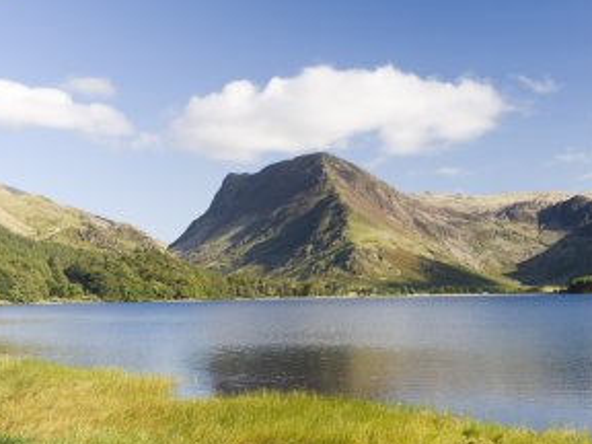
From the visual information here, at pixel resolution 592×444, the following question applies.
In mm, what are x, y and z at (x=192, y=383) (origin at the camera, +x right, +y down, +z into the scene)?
(-7012, 12108, 57945)

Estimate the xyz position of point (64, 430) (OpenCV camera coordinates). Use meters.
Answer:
(-7.22, 6.98, 26.84)

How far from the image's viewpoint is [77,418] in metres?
30.2

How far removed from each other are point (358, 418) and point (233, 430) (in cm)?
499

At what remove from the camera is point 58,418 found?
2978 centimetres

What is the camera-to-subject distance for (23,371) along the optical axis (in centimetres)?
5341

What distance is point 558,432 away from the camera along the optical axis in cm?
2610

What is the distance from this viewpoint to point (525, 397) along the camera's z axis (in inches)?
1614

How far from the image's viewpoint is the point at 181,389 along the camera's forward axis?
53.3 metres

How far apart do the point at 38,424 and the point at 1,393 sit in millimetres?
13164

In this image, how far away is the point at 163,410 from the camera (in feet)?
107

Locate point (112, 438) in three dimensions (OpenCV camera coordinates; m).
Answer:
(-5.34, 6.79, 24.76)

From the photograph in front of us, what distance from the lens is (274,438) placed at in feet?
77.8

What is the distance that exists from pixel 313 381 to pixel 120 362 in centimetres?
2775

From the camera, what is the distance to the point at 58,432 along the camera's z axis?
26.4 meters
